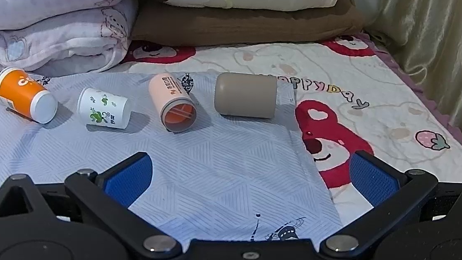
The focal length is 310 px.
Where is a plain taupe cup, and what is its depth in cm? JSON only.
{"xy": [241, 95], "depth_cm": 53.0}
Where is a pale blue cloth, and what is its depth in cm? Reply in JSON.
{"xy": [227, 179], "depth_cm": 44.1}
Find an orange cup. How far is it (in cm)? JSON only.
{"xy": [16, 89], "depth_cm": 45.8}
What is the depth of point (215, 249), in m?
0.055
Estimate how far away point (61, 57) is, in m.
0.612
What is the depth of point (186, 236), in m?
0.356
